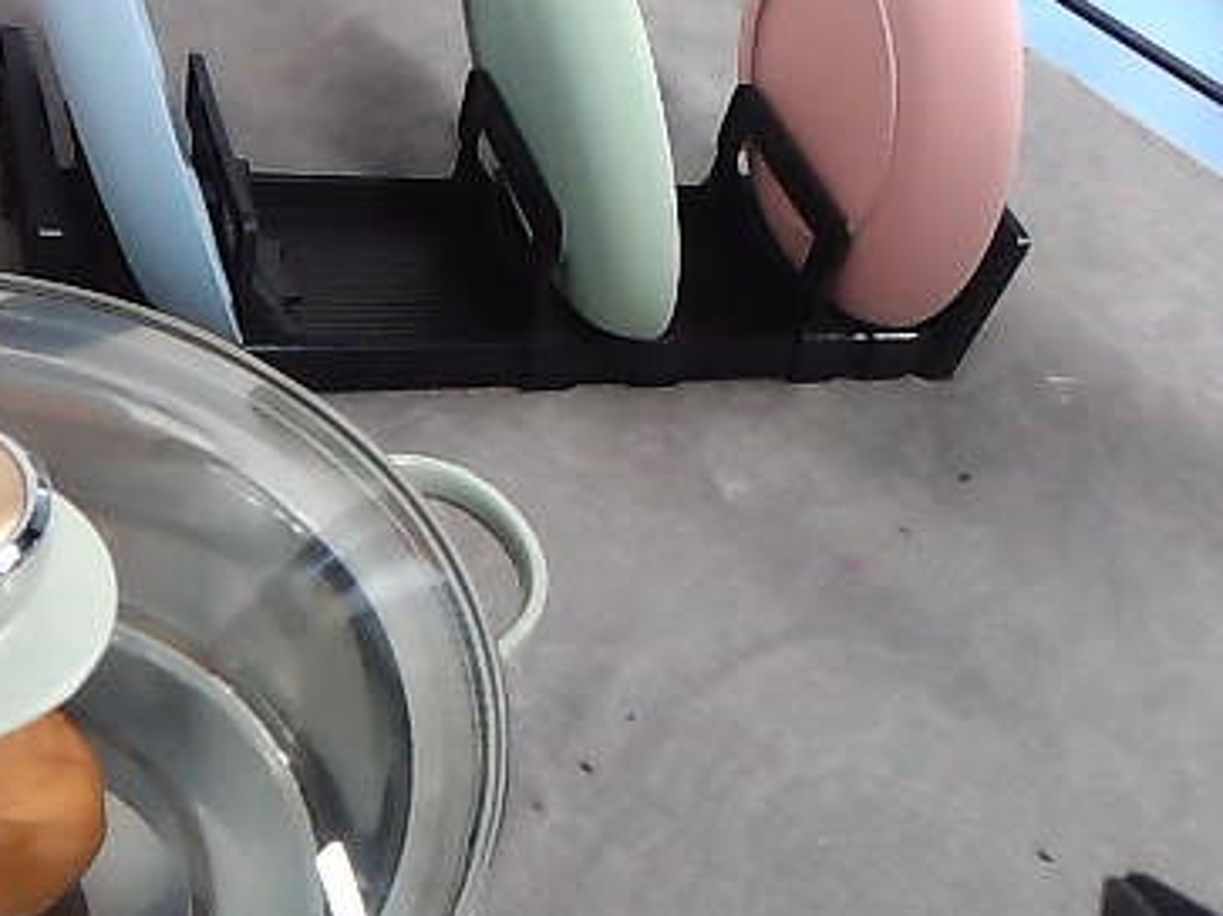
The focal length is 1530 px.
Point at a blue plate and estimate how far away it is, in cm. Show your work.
Position in the image: (102, 38)
Edges: (51, 69), (158, 38)
Apparent size = √((158 − 51)² + (69 − 38)²) = 111 px
Physical size ≈ 3.1 cm
Depth = focal length × physical size / apparent size = 1530 × 3.1 / 111 = 42.7 cm
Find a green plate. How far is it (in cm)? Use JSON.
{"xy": [574, 72], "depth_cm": 51.3}
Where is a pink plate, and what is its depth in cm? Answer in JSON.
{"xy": [891, 72], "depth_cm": 57.4}
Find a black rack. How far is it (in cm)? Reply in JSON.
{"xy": [456, 308], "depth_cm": 63.8}
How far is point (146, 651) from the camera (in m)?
0.435
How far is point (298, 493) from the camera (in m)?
0.384
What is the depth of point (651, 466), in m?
0.616
